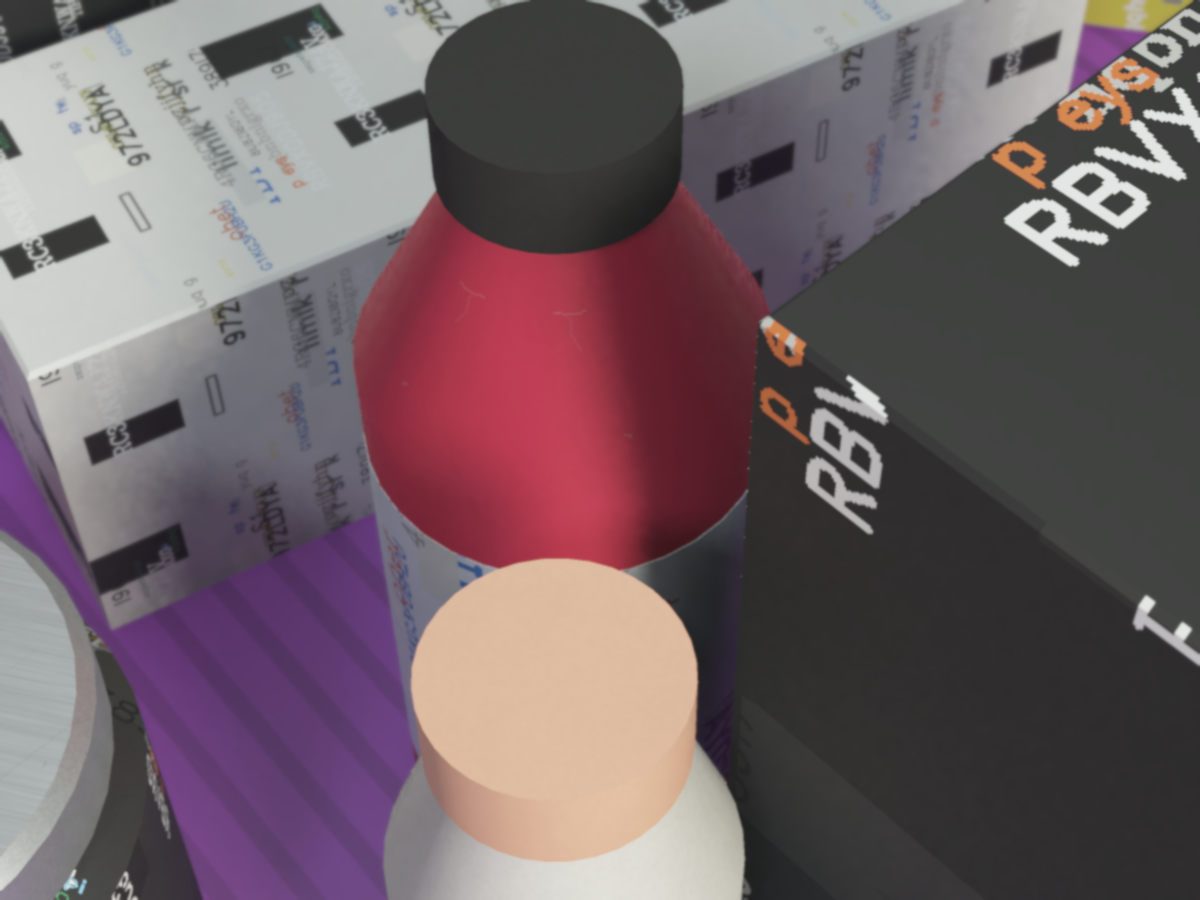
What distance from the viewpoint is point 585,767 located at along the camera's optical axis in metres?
0.220

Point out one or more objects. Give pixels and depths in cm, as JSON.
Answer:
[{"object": "bottle", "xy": [562, 340], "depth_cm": 25.9}]

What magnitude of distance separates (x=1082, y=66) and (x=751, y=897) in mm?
242

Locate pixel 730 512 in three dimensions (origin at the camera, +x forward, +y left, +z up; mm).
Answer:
(286, -17, -8)

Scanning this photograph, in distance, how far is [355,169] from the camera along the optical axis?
35.4 centimetres

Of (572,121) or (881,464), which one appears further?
(572,121)

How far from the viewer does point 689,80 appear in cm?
36.7

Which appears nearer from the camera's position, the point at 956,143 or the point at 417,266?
the point at 417,266

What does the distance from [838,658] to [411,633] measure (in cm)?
9.1

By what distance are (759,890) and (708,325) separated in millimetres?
78

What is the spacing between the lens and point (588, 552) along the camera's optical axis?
275 mm

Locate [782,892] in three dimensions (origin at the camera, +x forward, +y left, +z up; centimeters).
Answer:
(28.6, -2.4, -5.8)

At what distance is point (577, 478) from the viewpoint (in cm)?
26.6

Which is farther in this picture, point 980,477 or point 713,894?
point 713,894

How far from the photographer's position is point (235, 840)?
35.5 cm

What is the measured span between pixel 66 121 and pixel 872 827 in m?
0.190

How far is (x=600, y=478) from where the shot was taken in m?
0.267

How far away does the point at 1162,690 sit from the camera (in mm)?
193
